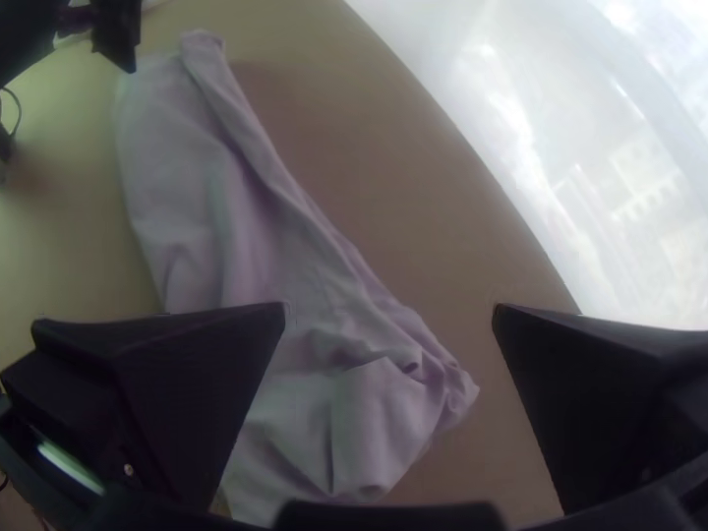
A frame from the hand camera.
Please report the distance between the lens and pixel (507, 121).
about 55.4 centimeters
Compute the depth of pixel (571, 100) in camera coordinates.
about 41.2 centimeters
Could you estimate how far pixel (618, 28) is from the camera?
about 27.1 centimeters
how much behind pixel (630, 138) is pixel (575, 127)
about 8.2 centimeters
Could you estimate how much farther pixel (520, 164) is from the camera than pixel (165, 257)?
about 27.5 centimeters
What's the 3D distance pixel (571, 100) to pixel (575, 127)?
about 4.6 centimeters
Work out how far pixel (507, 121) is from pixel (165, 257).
about 60.6 centimeters
